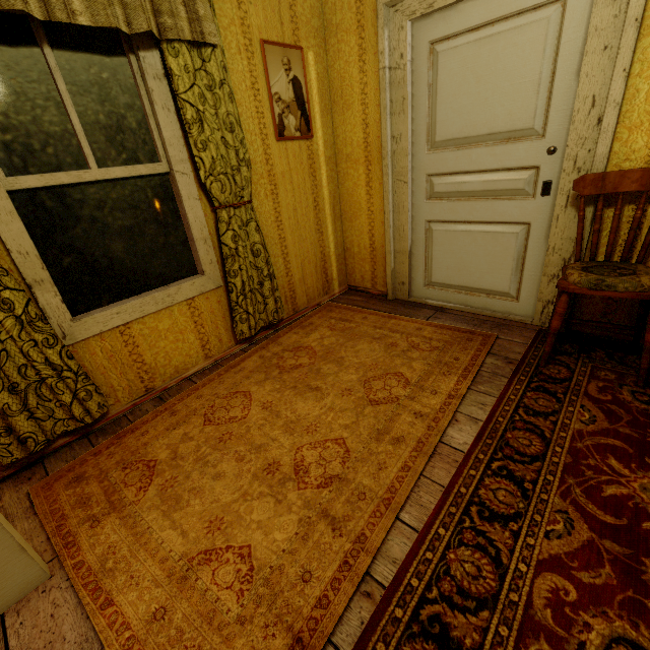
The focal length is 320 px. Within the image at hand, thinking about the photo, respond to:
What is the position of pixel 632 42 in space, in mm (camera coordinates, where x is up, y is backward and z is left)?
(1447, -1663, -1572)

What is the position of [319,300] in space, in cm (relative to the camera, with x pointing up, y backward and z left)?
(26, -343, 6)

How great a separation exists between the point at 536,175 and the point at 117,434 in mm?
3238

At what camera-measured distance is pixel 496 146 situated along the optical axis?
2.31 meters

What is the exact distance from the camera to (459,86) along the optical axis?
7.57 ft

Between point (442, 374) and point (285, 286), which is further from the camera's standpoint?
point (285, 286)

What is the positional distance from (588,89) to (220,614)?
3.10m

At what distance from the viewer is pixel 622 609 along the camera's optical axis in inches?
39.8

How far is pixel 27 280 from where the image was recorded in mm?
1664

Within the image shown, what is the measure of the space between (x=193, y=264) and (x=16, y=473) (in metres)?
1.61

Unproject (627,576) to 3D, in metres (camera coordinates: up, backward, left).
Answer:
(-0.84, -1.08, -1.01)

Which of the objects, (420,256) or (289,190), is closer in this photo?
(289,190)

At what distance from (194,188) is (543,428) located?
252 cm

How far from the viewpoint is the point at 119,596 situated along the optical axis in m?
1.21

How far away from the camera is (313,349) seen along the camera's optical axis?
2.62 meters

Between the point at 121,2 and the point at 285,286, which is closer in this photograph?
the point at 121,2

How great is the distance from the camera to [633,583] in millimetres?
1065

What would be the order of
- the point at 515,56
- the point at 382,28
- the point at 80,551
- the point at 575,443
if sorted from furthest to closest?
the point at 382,28
the point at 515,56
the point at 575,443
the point at 80,551

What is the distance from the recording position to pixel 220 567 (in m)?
1.25

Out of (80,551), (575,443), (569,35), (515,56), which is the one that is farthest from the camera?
(515,56)

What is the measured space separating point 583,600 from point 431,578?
466mm

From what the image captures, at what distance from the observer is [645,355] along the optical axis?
5.80 ft

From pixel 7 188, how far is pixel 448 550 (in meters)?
2.56
